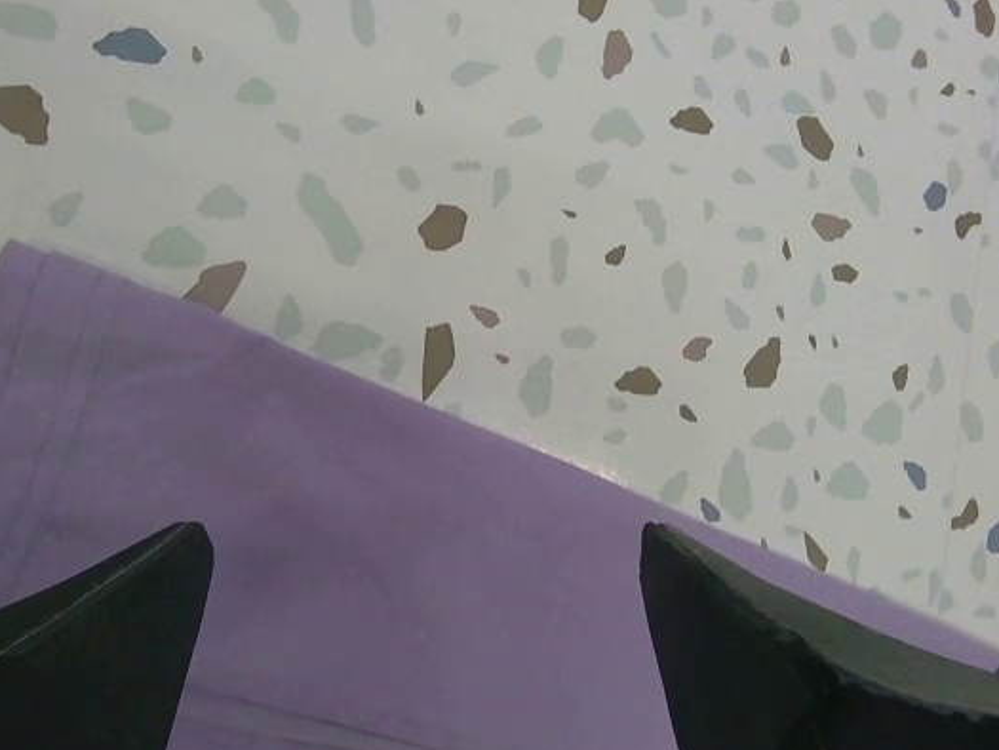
The estimated depth of the cloth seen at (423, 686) from the camera is 24.1 cm.
